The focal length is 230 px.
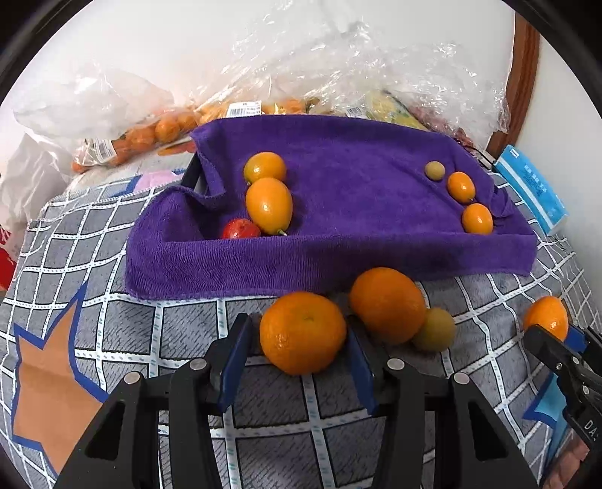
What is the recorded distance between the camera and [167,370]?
10.0 centimetres

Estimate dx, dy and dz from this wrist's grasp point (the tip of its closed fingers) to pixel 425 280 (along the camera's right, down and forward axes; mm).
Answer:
(88, -22, 11)

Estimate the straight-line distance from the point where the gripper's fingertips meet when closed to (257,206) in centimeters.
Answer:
7.5

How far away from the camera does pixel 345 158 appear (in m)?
0.23

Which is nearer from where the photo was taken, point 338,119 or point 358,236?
point 358,236

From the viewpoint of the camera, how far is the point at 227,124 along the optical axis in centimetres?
22.4

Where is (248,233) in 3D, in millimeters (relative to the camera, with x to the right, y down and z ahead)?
(-28, -16, 133)

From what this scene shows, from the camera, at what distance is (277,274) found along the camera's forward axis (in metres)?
0.12

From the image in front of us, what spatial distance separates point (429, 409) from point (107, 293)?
18.6cm

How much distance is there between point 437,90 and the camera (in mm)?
226

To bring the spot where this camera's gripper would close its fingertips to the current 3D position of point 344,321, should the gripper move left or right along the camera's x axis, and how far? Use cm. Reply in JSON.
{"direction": "right", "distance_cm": 2.3}

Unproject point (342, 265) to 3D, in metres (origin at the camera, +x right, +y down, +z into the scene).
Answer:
(0.024, 0.002, 0.120)

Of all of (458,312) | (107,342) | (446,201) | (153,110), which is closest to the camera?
(107,342)

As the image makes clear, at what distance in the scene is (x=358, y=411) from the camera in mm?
96

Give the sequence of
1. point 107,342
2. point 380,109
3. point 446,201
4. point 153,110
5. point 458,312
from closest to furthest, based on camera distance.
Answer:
point 107,342, point 458,312, point 446,201, point 153,110, point 380,109

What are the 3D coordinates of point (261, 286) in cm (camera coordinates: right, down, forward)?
(-1.9, 1.3, 12.4)

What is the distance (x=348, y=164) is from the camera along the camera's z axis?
22.6 centimetres

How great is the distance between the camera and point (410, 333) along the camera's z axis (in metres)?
0.10

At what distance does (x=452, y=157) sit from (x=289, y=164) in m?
0.23

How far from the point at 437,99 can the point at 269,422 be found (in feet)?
1.37

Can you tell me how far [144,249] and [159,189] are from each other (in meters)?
0.12

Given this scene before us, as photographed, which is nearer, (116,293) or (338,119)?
(116,293)

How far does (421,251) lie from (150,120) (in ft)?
1.23

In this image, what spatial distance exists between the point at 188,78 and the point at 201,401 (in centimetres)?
44.2

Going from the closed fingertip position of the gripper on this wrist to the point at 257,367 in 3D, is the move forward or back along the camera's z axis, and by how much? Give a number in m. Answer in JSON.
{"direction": "back", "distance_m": 0.023}

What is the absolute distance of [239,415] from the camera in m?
0.09
